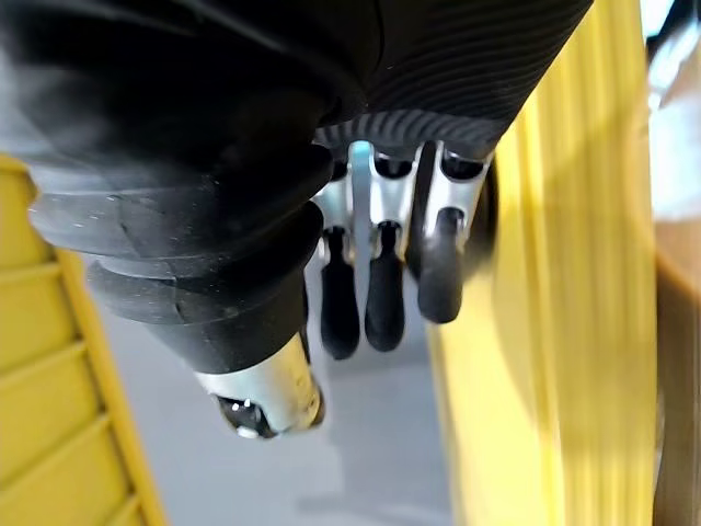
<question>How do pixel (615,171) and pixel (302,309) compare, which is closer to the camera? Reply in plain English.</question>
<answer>Of pixel (615,171) and pixel (302,309), nearest the camera position is pixel (302,309).</answer>
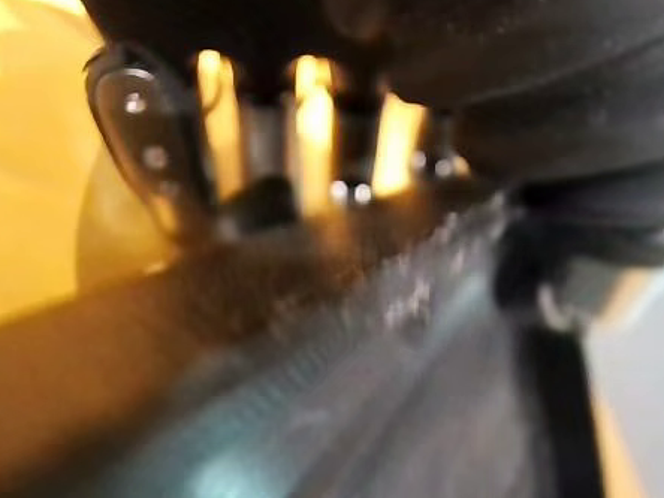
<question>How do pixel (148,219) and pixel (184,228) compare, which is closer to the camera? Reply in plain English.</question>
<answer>Of pixel (148,219) and pixel (184,228), nearest the camera position is pixel (184,228).</answer>
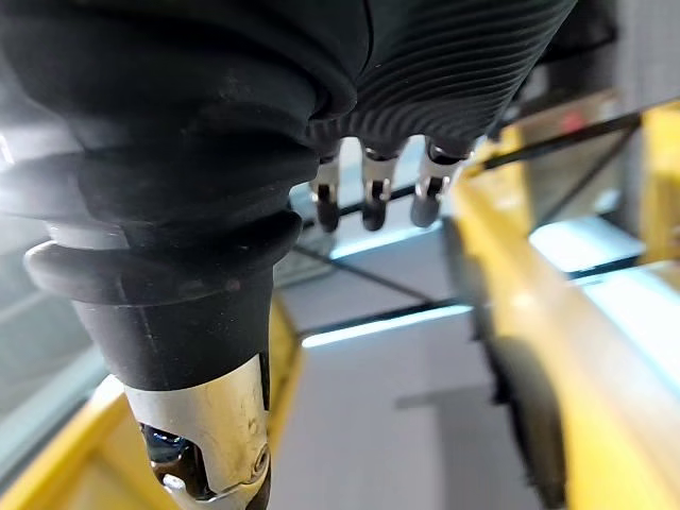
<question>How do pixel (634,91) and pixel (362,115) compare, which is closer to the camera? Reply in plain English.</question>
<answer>Of pixel (634,91) and pixel (362,115), nearest the camera position is pixel (362,115).</answer>
